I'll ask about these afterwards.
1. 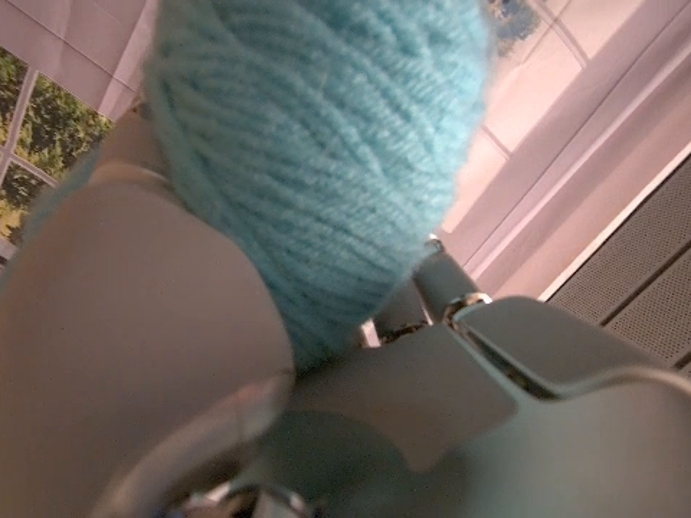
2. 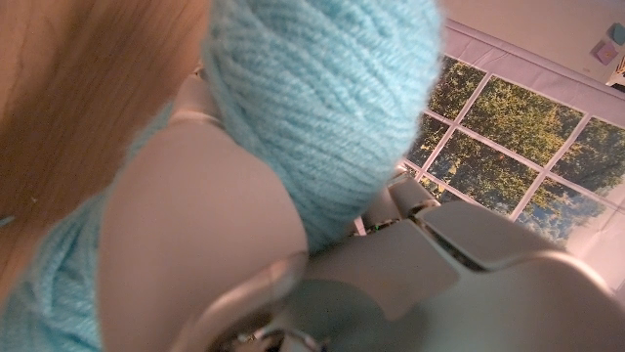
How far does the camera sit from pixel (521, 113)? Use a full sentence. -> Along the camera's viewing axis, pixel (521, 113) is 0.494 metres out.
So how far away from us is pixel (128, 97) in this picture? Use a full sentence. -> From the viewpoint of this photo, pixel (128, 97) is 0.213 metres away.
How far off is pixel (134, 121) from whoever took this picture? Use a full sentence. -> The photo places pixel (134, 121) at a depth of 0.229 metres.
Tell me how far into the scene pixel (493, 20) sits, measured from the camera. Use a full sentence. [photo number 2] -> Seen from the camera, pixel (493, 20) lies at a depth of 0.550 metres.
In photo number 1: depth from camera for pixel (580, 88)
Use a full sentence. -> From the lens, pixel (580, 88) is about 0.500 metres away.
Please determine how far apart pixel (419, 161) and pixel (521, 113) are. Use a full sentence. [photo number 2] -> Pixel (419, 161) and pixel (521, 113) sit about 0.230 metres from each other.
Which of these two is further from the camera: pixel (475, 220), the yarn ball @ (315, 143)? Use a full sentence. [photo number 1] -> Out of pixel (475, 220) and the yarn ball @ (315, 143), the one further from the camera is pixel (475, 220).
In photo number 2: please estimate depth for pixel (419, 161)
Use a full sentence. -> The z-distance from the camera to pixel (419, 161) is 0.558 metres.
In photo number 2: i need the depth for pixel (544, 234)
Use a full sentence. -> The camera sees pixel (544, 234) at a depth of 0.457 metres.
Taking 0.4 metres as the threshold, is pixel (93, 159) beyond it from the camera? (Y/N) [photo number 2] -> N
